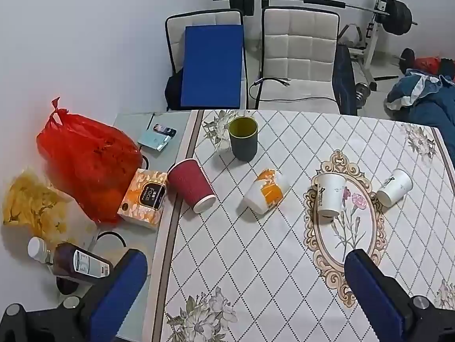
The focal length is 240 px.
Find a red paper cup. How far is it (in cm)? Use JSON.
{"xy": [190, 186], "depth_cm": 53.4}
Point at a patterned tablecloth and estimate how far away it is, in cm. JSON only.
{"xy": [263, 279], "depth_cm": 48.6}
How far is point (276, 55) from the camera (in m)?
1.163
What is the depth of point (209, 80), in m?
1.090
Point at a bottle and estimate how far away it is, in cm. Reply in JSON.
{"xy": [73, 261], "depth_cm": 36.0}
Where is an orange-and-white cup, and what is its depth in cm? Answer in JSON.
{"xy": [266, 190], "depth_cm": 51.9}
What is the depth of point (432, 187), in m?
0.565
